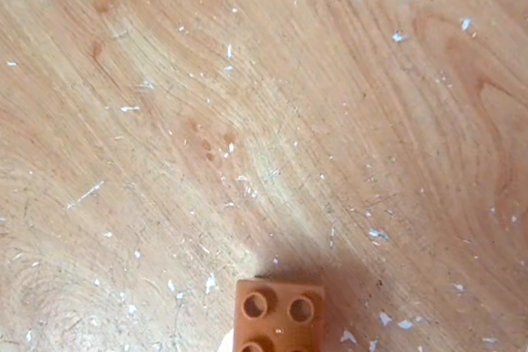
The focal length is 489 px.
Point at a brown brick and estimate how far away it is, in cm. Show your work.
Location: (279, 324)
Edges: (234, 326), (324, 333)
Size in pixels = sqrt((324 - 234)^2 + (333 - 326)^2) = 90 px
Real size: about 3.3 cm
Depth = focal length * real size / size in pixels = 489 * 3.3 / 90 = 17.9 cm
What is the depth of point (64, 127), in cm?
23.6
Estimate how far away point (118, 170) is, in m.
0.230
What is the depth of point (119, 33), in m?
0.236
